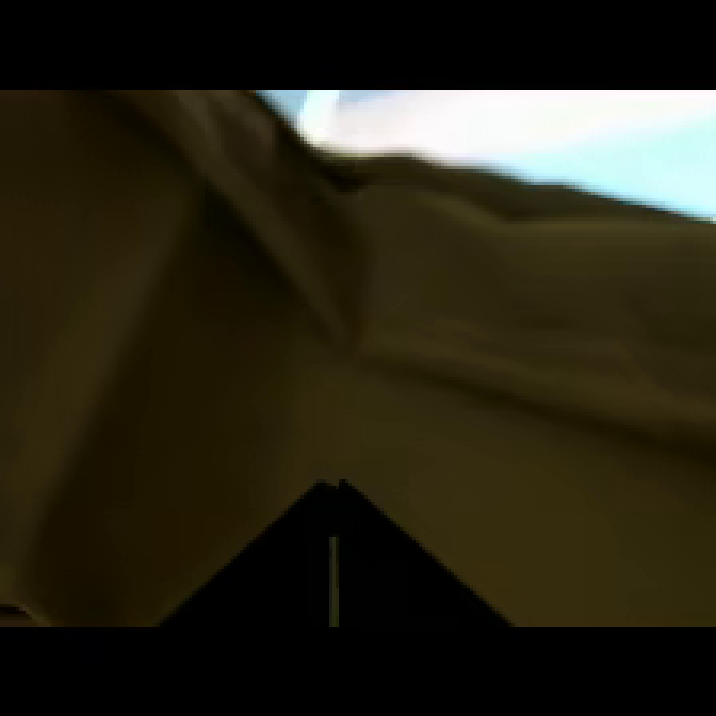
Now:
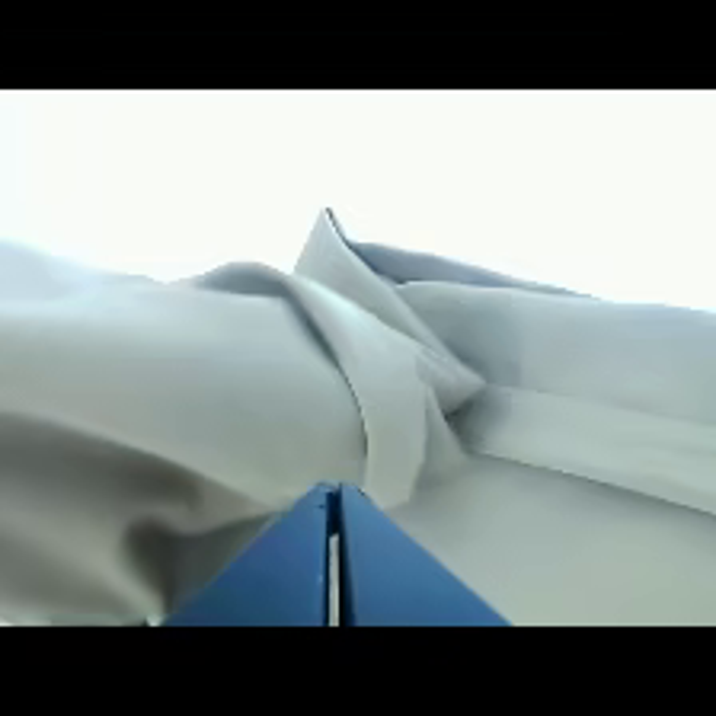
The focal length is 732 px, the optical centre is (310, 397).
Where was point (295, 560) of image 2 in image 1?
on the gripper
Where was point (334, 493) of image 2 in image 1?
on the gripper
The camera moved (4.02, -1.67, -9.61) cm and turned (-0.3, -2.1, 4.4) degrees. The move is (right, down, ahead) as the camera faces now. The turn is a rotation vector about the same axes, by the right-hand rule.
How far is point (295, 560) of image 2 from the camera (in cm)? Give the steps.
Same point in image 1: it moves with the camera, so can't triangulate
Estimated depth ≈ 12.2 cm
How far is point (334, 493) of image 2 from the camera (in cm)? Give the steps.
Same point in image 1: it moves with the camera, so can't triangulate
Estimated depth ≈ 15.6 cm
